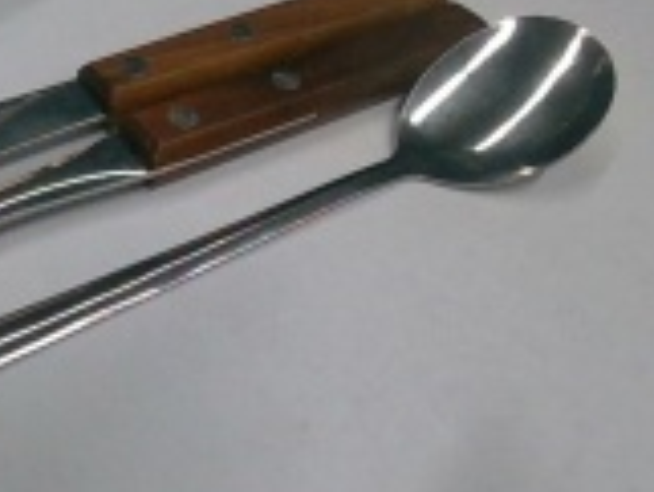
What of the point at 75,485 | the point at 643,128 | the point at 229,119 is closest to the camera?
the point at 75,485

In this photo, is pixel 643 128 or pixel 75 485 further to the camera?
pixel 643 128

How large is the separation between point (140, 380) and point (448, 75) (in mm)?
101

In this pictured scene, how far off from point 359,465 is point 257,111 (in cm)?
7.8

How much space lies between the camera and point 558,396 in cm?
16.4

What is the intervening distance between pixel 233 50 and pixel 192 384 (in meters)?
0.080

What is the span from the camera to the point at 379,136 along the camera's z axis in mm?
201

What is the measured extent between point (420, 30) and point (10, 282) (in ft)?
0.383

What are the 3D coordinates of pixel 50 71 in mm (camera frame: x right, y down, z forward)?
(-60, -38, 190)

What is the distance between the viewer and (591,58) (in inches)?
8.01

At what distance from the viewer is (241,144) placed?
0.184m

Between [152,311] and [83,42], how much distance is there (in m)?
0.077

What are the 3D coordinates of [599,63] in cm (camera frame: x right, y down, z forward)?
(5.8, -3.9, 20.4)

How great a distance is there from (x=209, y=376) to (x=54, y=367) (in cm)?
2.6

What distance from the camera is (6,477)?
125 millimetres

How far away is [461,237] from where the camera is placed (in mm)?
186

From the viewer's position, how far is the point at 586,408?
164 mm

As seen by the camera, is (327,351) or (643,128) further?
(643,128)

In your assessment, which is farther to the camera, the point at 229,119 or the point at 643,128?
the point at 643,128

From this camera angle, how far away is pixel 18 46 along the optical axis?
193 millimetres

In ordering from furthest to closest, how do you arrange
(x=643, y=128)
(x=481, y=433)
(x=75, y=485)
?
1. (x=643, y=128)
2. (x=481, y=433)
3. (x=75, y=485)

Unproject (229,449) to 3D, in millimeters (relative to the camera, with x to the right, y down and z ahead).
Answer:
(-16, 33, 139)

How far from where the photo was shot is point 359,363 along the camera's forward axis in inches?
6.19
